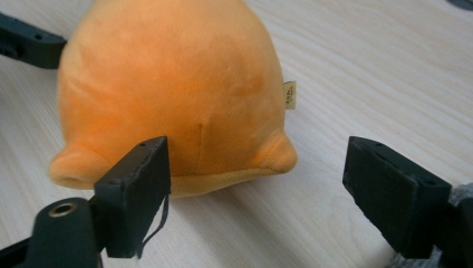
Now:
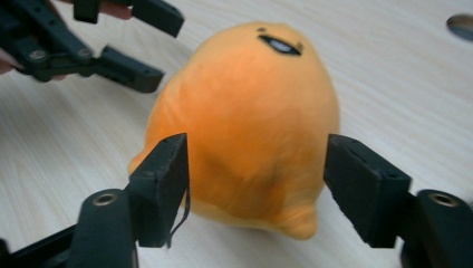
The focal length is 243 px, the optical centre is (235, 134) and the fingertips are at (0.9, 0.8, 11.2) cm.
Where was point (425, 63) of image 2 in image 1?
[414, 33]
